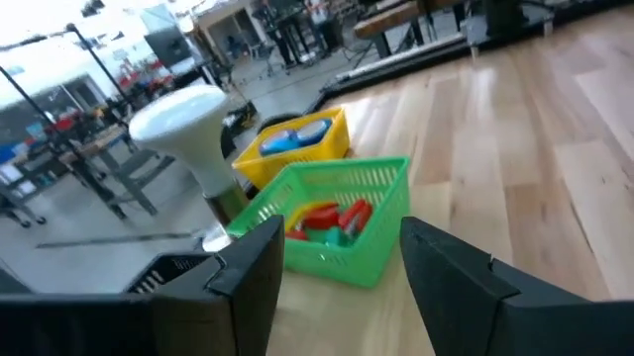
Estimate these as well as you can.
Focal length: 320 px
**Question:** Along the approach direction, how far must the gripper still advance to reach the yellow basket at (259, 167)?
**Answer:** Something like 33.1 centimetres.

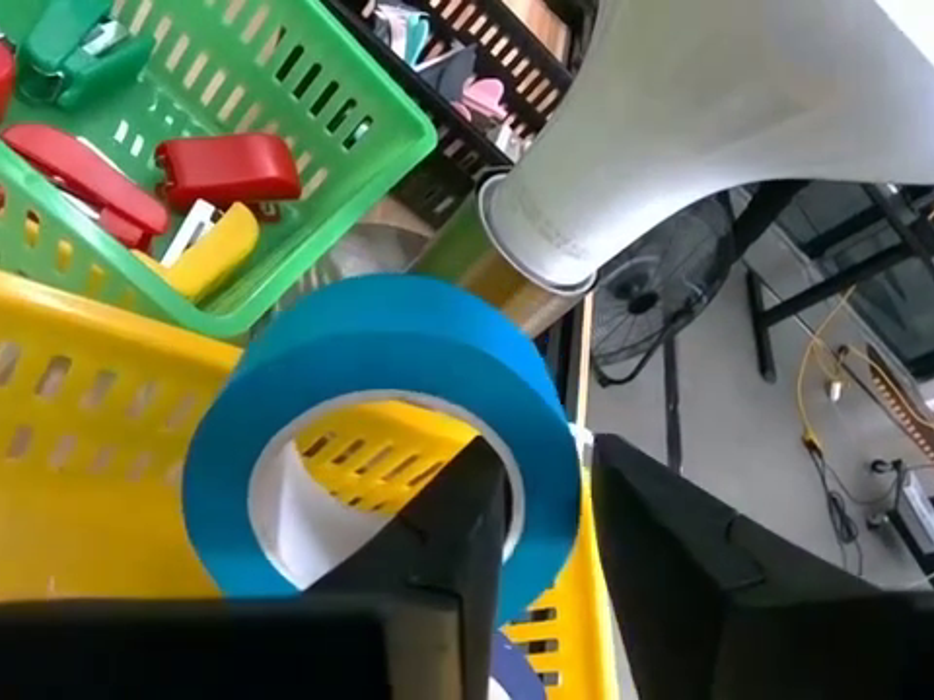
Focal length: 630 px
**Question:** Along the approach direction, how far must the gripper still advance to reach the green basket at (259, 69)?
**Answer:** Something like 12.0 centimetres.

